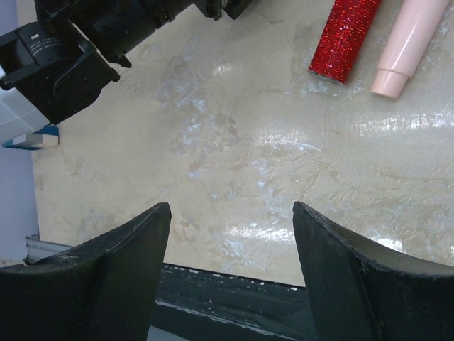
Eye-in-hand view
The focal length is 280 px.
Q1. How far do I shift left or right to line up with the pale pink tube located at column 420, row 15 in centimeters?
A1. Right 15 cm.

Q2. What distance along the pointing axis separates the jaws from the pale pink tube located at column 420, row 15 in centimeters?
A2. 16 cm.

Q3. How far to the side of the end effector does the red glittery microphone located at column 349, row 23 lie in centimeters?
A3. Right 11 cm.

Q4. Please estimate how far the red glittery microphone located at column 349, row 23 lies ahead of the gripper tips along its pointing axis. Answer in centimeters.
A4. 18 cm.

